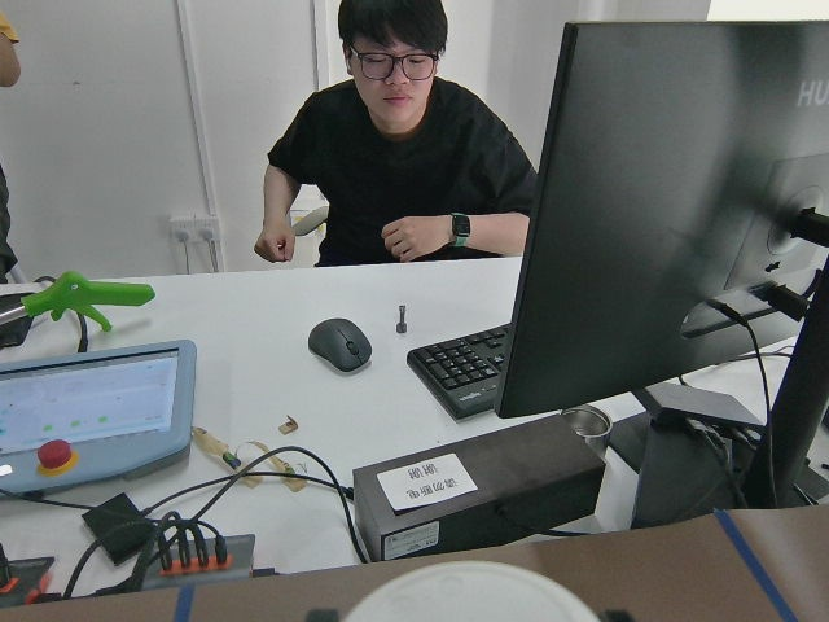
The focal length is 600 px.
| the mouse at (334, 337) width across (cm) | 6.2 |
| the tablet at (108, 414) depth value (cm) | 67.0 |
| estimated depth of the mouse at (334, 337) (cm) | 81.1 |
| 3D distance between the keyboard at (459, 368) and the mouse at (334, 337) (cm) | 17.4 |
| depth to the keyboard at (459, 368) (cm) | 77.8 |
